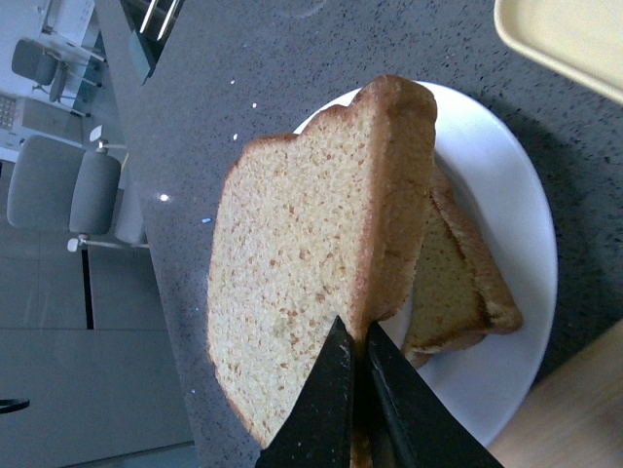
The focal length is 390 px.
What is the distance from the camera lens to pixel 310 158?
4.80 inches

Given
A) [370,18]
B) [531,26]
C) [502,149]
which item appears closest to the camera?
[502,149]

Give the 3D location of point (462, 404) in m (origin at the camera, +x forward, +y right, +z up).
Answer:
(0.155, 0.061, -0.066)

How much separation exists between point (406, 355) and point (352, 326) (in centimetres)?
7.2

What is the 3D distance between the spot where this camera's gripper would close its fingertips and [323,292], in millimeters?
11

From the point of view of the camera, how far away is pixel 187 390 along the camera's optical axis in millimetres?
370

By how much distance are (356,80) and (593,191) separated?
6.24 inches

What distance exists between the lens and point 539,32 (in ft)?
0.54

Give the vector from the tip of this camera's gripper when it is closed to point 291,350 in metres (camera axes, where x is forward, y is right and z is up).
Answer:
(0.019, -0.014, -0.012)

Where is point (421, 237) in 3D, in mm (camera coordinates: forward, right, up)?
(96, 27, 0)

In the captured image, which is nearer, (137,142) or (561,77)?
(561,77)

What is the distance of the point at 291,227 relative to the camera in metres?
0.13

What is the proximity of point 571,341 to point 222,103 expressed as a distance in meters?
0.37

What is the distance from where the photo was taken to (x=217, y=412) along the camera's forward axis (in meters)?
0.32

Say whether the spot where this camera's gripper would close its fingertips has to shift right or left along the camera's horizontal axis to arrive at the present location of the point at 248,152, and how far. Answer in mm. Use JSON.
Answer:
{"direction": "left", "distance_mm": 36}

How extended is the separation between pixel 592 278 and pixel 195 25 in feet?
1.76

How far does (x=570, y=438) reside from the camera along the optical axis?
0.410 feet

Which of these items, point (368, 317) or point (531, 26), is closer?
point (368, 317)

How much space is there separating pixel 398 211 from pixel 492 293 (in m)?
0.06

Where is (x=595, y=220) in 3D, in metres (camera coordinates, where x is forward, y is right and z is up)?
(0.142, 0.105, 0.007)

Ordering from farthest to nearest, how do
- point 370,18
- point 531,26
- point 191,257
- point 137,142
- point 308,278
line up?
point 137,142 → point 191,257 → point 370,18 → point 531,26 → point 308,278

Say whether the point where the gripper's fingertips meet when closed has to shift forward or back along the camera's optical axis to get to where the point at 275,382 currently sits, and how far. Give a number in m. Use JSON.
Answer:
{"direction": "forward", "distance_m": 0.026}

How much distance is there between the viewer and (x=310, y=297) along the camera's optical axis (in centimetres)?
11.2

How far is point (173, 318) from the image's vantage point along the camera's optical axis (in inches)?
16.35

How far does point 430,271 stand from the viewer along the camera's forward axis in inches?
5.97

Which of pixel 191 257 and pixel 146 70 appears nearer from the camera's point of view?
pixel 191 257

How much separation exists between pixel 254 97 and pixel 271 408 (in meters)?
0.30
